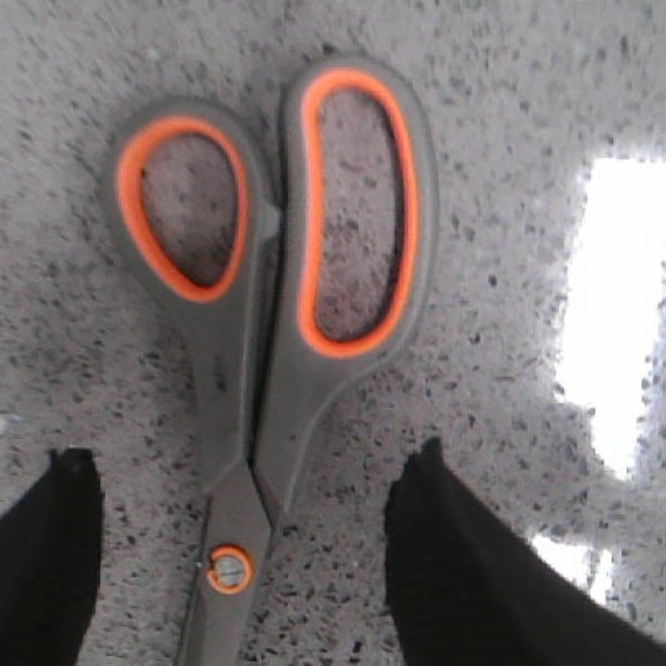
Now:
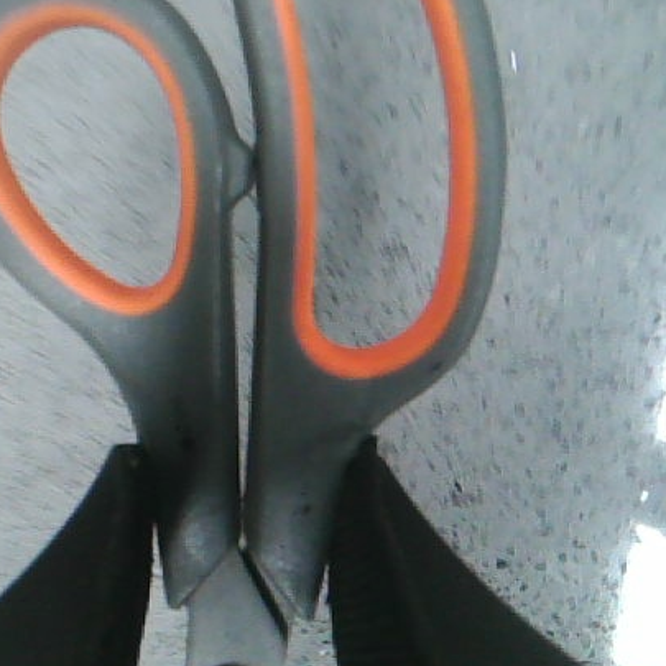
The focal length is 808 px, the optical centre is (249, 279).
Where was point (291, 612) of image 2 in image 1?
moved
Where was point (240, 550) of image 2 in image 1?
moved
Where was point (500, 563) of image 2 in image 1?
hidden
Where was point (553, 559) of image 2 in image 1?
hidden
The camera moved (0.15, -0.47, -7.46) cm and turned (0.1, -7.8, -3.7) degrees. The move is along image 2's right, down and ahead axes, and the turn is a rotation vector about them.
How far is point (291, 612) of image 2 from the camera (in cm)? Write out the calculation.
Same point in image 1: it moved, so can't triangulate
Depth by eye ~ 11.4 cm
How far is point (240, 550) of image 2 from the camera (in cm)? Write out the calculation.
Same point in image 1: it moved, so can't triangulate
Depth by eye ~ 11.2 cm
